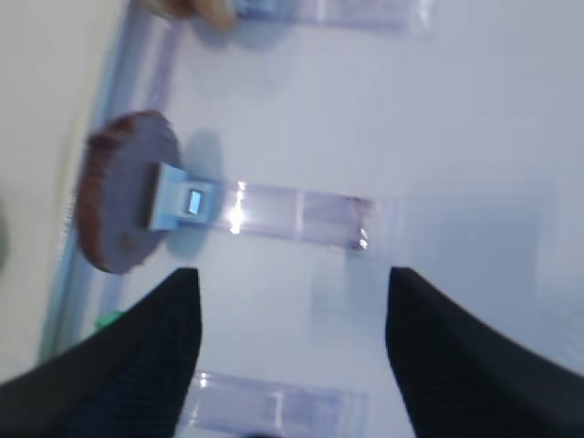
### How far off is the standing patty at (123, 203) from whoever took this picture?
Maybe 21.9 centimetres.

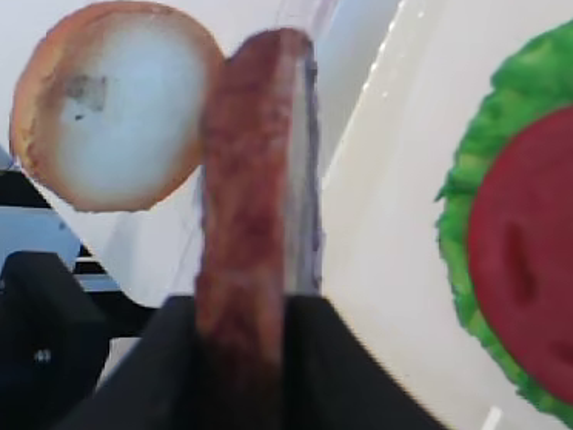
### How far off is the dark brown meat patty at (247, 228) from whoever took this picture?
Maybe 10.0 centimetres.

